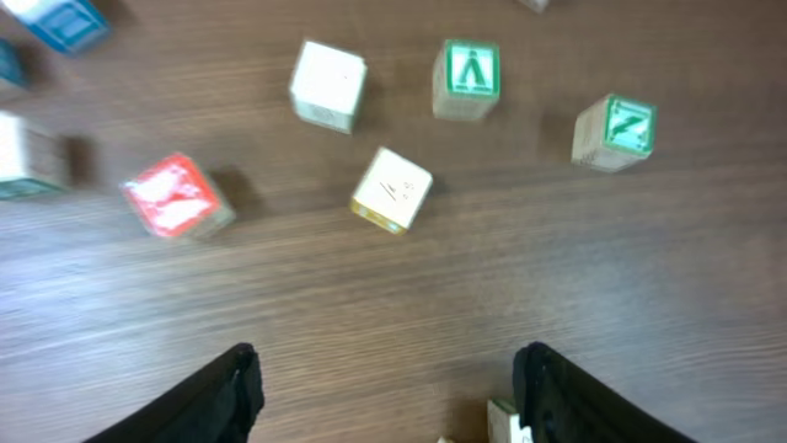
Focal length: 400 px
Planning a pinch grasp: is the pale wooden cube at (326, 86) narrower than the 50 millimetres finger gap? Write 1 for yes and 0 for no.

1

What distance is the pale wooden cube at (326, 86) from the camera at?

Roughly 201 millimetres from the viewpoint.

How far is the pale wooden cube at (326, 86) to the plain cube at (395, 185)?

Roughly 61 millimetres in a straight line.

